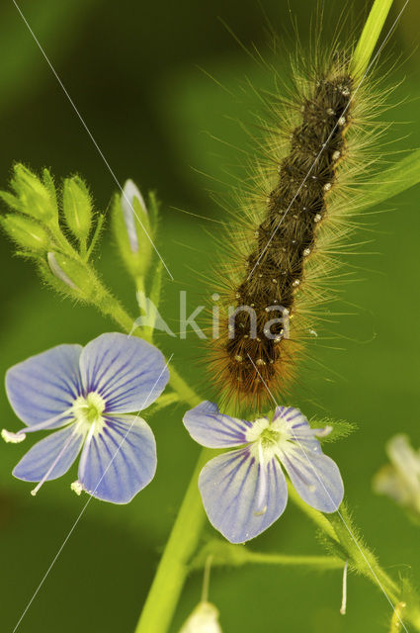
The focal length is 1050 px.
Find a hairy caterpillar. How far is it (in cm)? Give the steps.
Position in the image: (291, 228)
Opposite edges: (240, 404), (344, 50)
Span in the image = √((344 - 240)² + (404 - 50)²) = 369 px
Actual span ≈ 2.6 cm
Depth = focal length × actual span / span in the image = 1050 × 2.6 / 369 = 7.4 cm
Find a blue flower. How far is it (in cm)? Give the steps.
Position in the image: (259, 469)
Opposite edges: (190, 433), (342, 481)
Span in the image = √((342 - 190)² + (481 - 433)²) = 159 px
Actual span ≈ 1.1 cm
Depth = focal length × actual span / span in the image = 1050 × 1.1 / 159 = 7.3 cm
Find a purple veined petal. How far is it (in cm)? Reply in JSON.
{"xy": [241, 494], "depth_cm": 7.2}
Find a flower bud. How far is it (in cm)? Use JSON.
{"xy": [132, 229], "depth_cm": 7.1}
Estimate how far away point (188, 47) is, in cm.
10.0
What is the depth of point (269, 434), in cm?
7.2
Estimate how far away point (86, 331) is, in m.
0.09
